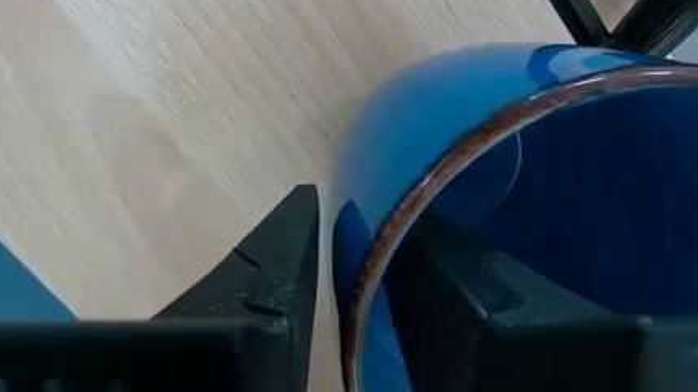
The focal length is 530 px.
left or right of the gripper, the wooden board at pixel column 115, row 12? Answer: Left
Given the gripper's current pointing direction, how far ahead of the fingertips is the wooden board at pixel column 115, row 12 (inches)? No need to be exact. Answer: 3 inches
